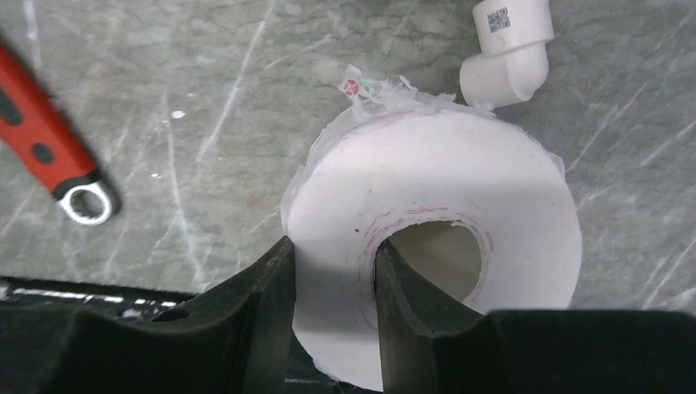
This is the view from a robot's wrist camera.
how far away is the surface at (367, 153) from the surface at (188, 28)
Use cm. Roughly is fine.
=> 17 cm
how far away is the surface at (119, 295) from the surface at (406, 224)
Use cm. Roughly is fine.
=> 26 cm
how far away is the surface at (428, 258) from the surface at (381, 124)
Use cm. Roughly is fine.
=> 6 cm
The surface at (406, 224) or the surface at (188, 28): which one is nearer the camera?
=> The surface at (406, 224)
